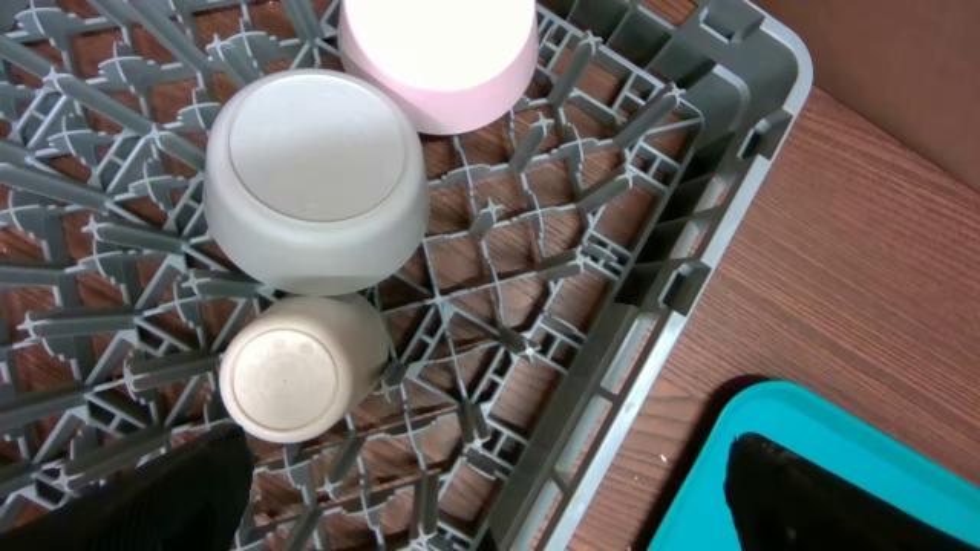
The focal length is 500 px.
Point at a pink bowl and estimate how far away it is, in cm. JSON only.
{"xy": [440, 54], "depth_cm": 25.5}
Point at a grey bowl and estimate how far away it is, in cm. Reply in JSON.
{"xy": [314, 176], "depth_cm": 22.8}
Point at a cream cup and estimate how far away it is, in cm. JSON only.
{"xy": [293, 375], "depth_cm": 21.8}
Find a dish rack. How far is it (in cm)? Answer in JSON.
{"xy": [643, 260], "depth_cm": 32.9}
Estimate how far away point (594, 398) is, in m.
0.27
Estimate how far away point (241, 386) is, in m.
0.21
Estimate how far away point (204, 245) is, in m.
0.31
